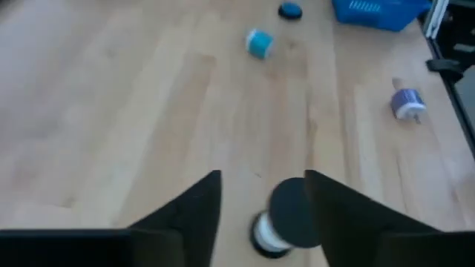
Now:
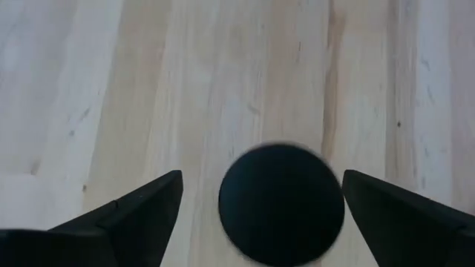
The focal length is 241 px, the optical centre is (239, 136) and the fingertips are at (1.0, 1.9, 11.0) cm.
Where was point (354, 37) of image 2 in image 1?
[323, 134]
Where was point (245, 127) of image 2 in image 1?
[254, 186]
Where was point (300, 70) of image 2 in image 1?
[290, 151]
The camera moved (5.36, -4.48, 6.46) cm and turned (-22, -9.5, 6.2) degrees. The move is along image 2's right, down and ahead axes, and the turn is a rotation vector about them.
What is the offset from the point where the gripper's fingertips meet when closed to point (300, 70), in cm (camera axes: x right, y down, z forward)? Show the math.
Same point in image 1: (290, 151)
Lens distortion: small
Corrected for the turn = (290, 151) rotated by (22, 9.5, -6.2) degrees = (335, 45)
Parallax in x = 335 - 300 = 35 px
Pixels from centre = 335 - 239 = 96 px
Depth = (focal length * move right - pixels from centre * move ahead) / parallax = (241 * 5.36 - 96 * 6.46) / 35 = (1291.76 - 620.16) / 35 = 671.6 / 35 = 19.2 cm
Right of the camera = (x - centre x) * depth / focal length = (300 - 239) * 19.2 / 241 = 4.9 cm
Down from the camera = (y - centre y) * depth / focal length = (70 - 136) * 19.2 / 241 = -5.3 cm
From the fingertips = (right, down, depth) - fingertips = (4.9, -5.3, 19.2) - (1.0, 1.9, 11.0) = (3.9, -7.2, 8.2) cm
Between the fingers? no
